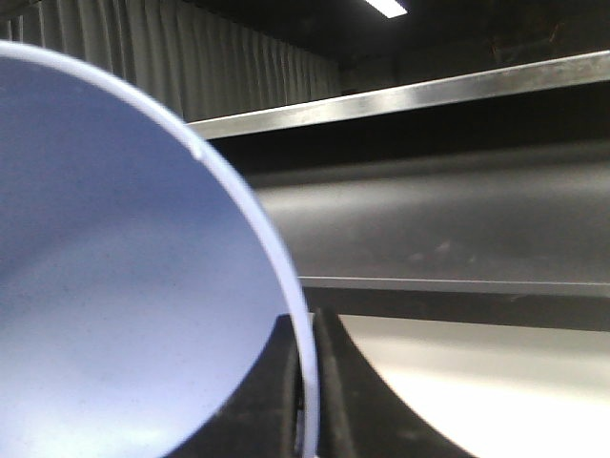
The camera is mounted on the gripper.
[request] From the camera's point of view, is the surface at 393,354 or the surface at 20,155 farther away? Answer in JSON.
[reply] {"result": "surface at 393,354"}
[request] Give me the range from the camera to the surface at 315,405. In cm, please. Answer in JSON.
[reply] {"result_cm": 9.3}
[request] please estimate depth for the surface at 59,425
In cm, please. Answer in JSON.
[reply] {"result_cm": 15.0}
[request] In this picture, how far from the camera is the surface at 125,215 (cm)? Answer in JSON.
[reply] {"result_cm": 14.7}
